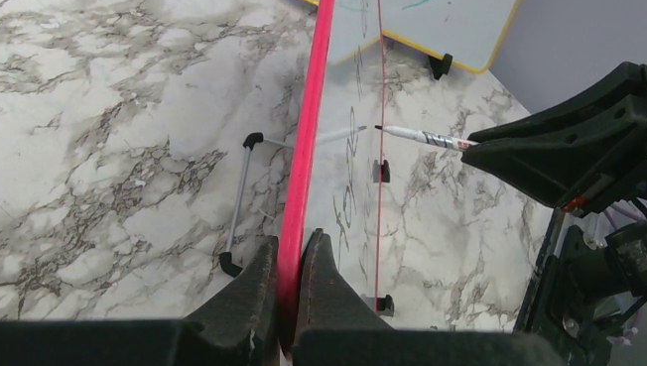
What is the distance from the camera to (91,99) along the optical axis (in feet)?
1.245

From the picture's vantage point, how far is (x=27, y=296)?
29.2cm

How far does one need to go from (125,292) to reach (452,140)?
0.939 ft

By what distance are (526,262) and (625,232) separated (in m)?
0.122

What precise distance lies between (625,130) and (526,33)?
57.0 cm

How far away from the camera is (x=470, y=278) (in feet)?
1.713

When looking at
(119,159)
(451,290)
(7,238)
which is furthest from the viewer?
(451,290)

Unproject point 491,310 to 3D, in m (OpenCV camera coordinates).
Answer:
(0.202, 0.154, 0.514)

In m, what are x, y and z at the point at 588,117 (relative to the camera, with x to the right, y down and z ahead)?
(0.191, -0.047, 0.310)

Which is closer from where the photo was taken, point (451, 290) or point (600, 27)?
point (451, 290)

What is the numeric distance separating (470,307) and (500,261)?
0.098 m

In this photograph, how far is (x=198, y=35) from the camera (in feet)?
1.565

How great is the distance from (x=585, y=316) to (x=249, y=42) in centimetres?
56.9

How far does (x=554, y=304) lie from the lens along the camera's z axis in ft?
1.836

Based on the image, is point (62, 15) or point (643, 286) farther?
point (643, 286)

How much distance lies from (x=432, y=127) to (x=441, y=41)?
13.8cm

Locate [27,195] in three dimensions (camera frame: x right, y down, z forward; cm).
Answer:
(-22.5, 1.0, 31.9)

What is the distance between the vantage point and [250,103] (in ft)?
1.539

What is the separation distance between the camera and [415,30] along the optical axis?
638 millimetres

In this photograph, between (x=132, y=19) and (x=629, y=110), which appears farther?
(x=132, y=19)

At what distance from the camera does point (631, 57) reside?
2.297 feet

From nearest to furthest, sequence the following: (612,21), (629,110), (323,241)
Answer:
1. (323,241)
2. (629,110)
3. (612,21)

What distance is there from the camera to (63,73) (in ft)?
1.237
